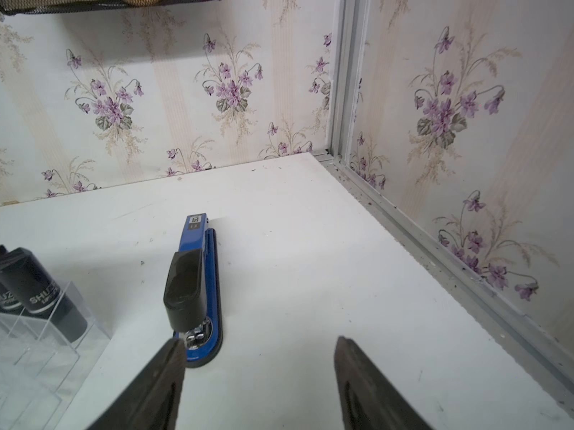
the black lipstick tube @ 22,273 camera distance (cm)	15
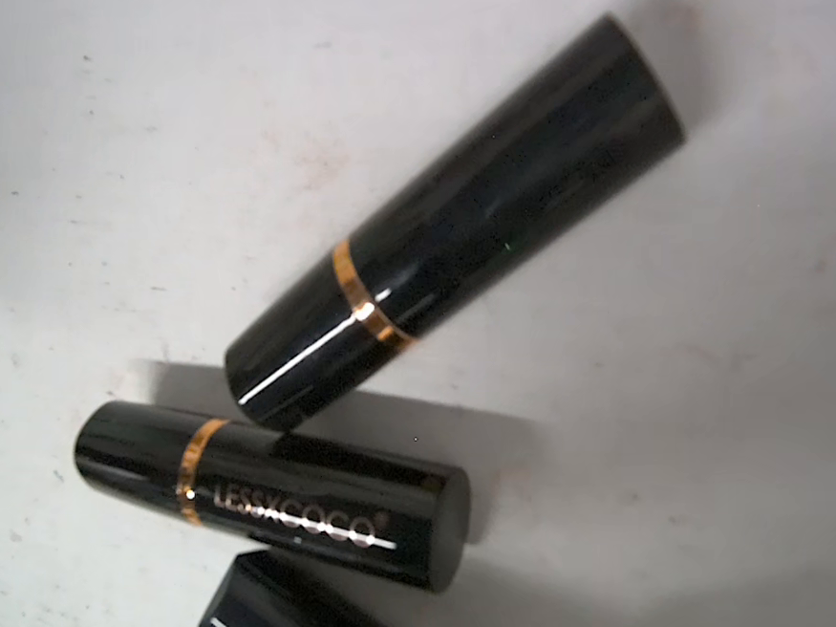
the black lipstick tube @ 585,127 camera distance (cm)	8
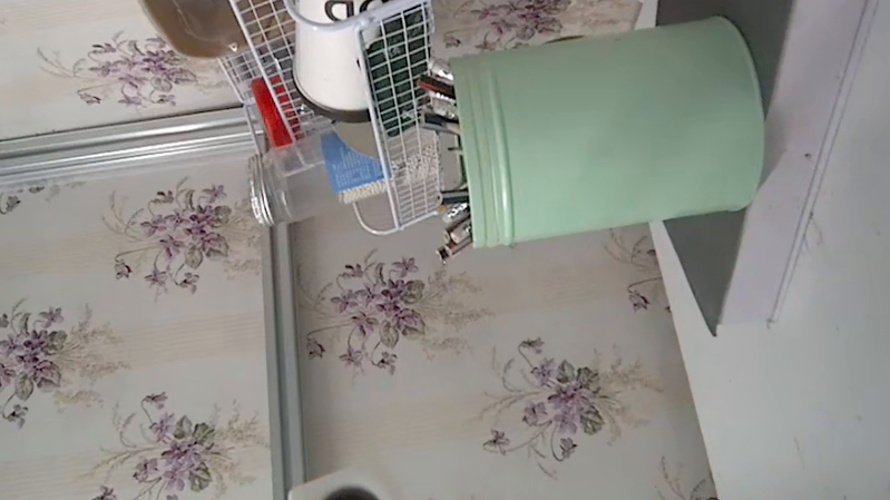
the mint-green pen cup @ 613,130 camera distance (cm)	39
